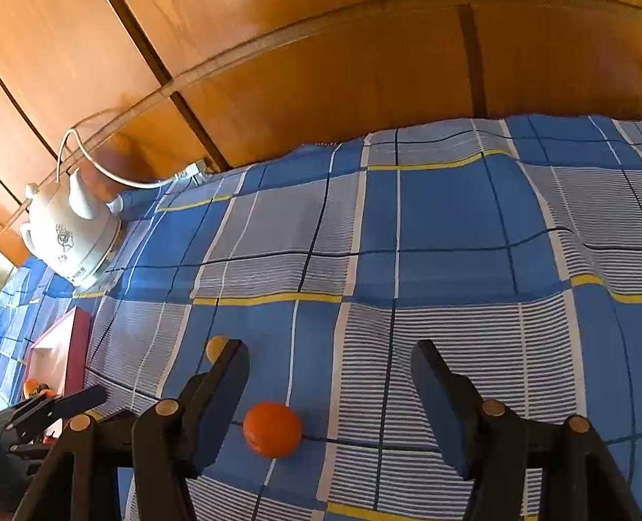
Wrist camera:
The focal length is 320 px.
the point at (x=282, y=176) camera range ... 14.8 in.
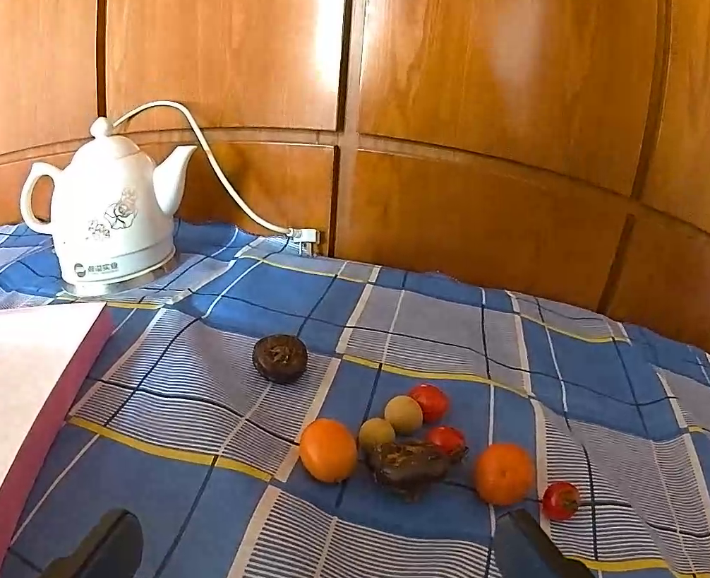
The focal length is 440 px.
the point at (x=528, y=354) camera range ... 15.9 in.
